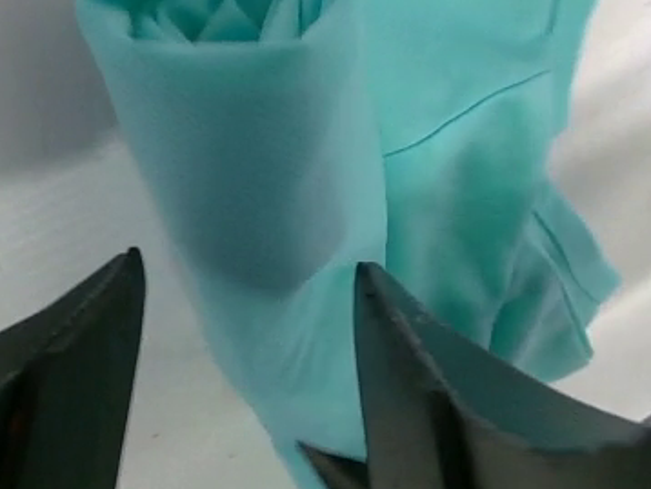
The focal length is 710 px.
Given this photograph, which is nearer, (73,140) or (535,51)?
(73,140)

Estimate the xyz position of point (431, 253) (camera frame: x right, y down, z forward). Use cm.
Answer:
(3.5, 0.3, 23.7)

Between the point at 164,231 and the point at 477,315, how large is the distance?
0.121 meters

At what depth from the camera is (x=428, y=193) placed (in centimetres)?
22.3

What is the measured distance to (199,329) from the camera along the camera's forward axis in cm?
21.9

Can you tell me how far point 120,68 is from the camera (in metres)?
0.140

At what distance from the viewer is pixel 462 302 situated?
0.830ft

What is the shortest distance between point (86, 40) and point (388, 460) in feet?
0.357

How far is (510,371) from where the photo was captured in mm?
92

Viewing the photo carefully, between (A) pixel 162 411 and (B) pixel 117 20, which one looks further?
(A) pixel 162 411

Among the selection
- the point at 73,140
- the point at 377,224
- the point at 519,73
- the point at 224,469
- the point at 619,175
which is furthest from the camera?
the point at 619,175

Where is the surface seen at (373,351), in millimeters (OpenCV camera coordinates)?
(8, 19, 127)

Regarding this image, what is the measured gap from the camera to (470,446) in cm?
6.5

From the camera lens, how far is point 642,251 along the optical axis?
33.8 cm

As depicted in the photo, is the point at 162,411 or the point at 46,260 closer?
the point at 46,260

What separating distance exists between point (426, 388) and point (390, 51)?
0.419ft

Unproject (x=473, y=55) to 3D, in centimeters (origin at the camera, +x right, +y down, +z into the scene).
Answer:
(4.3, -5.6, 20.8)

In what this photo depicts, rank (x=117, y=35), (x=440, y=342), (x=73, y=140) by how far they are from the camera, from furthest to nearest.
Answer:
(x=73, y=140) > (x=117, y=35) > (x=440, y=342)

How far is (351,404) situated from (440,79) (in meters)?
0.100

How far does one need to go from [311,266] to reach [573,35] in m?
0.122

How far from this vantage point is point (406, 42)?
0.636 feet

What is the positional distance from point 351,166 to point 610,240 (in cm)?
18.8

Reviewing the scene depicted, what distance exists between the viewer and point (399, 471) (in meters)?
0.102
